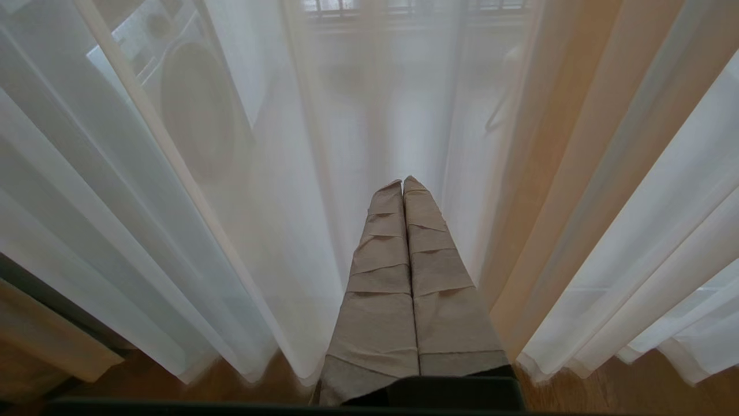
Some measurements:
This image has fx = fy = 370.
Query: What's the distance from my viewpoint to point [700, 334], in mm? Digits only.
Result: 989
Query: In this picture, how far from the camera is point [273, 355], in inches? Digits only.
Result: 45.9
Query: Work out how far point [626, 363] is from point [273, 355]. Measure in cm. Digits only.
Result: 106.4
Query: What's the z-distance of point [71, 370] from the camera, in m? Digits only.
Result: 1.123
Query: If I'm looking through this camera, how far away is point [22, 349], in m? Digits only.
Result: 1.056
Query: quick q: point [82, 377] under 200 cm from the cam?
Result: Yes.
